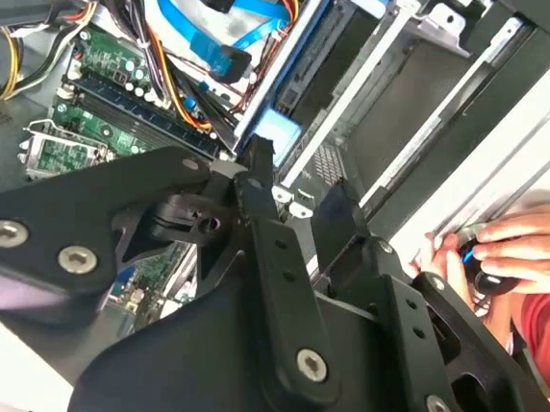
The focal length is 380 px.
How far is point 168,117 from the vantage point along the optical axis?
338 mm

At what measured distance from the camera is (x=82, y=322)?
0.211 feet

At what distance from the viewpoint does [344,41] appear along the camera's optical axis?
0.184 meters

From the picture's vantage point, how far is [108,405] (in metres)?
0.051

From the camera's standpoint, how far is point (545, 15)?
15.7cm

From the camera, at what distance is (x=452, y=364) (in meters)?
0.098

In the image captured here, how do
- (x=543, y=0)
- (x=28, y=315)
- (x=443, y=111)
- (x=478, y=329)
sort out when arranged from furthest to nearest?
(x=443, y=111) > (x=543, y=0) > (x=478, y=329) > (x=28, y=315)

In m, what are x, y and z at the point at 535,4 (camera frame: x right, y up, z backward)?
(0.108, 0.084, -0.155)

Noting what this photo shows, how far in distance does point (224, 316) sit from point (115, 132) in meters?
0.331

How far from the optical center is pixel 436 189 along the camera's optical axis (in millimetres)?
200

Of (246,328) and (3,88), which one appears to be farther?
(3,88)

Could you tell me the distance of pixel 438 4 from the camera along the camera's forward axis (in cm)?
17.0

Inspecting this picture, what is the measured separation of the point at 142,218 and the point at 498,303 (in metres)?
0.440

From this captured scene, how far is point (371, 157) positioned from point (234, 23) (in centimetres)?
16.5

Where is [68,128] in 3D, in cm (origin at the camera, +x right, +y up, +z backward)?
(-19.4, 7.3, -35.4)

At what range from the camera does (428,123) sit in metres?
0.189

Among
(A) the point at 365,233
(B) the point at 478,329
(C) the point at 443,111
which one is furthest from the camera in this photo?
(C) the point at 443,111

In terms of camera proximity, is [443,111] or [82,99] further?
[82,99]

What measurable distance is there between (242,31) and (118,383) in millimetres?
324

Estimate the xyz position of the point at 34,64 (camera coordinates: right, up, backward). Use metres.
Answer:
(-0.215, 0.126, -0.334)

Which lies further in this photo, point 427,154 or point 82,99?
point 82,99

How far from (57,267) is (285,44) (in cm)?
16.5

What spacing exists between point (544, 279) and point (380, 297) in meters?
0.350
